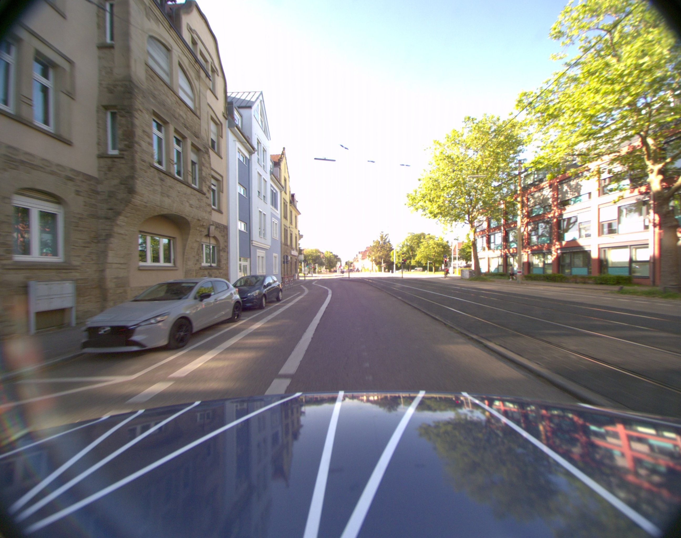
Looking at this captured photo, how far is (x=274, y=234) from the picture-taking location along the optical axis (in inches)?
1049

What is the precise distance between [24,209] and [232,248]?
10.4m

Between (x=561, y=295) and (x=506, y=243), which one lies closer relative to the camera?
(x=561, y=295)

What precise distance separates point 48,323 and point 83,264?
1815mm

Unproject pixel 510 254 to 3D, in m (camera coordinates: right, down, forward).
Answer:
(21.31, -2.10, 30.19)

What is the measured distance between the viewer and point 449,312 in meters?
7.77

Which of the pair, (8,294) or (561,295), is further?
(561,295)

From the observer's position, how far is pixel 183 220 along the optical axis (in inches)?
409

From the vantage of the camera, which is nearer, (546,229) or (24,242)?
(24,242)

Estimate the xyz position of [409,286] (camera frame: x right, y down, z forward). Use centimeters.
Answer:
(528, 118, 1856)

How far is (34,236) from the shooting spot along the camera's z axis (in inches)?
250

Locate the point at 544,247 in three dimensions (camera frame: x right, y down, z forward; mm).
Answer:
(21021, -2465, 24808)

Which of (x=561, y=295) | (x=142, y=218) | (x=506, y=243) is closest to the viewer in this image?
(x=142, y=218)

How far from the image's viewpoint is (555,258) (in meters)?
23.6

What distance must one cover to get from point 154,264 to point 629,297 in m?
24.0

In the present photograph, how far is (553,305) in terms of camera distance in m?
8.90

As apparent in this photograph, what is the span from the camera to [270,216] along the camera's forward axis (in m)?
24.3

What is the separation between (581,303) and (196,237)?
57.2 ft

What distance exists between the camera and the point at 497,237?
34.7 metres

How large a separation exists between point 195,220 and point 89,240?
13.0ft

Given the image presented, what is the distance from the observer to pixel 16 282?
581 cm

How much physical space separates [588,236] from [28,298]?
33189 millimetres

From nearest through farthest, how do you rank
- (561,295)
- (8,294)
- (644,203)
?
(8,294)
(561,295)
(644,203)
